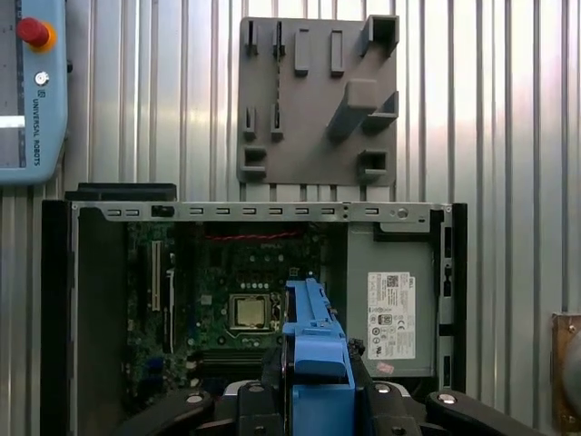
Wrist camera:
Check whether the point at (104, 421) lies at a greater depth than the point at (563, 64).
Options: Yes | No
No
I want to know how far the point at (547, 241) is from the camera.
Options: 972 millimeters | 482 millimeters | 239 millimeters | 1963 millimeters
482 millimeters
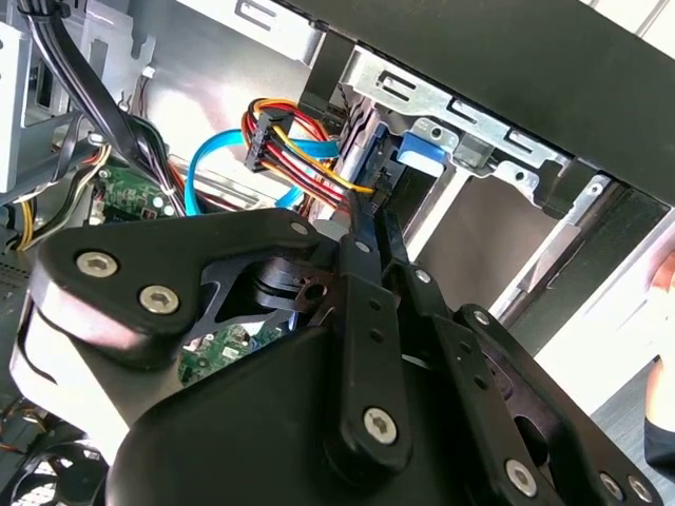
Check whether the point at (572, 250) lies at a greater depth than the point at (422, 308).
Options: No | Yes
Yes
I want to know how far the point at (528, 433) is from the camera.
Options: 30 millimeters | 172 millimeters | 54 millimeters | 96 millimeters
96 millimeters
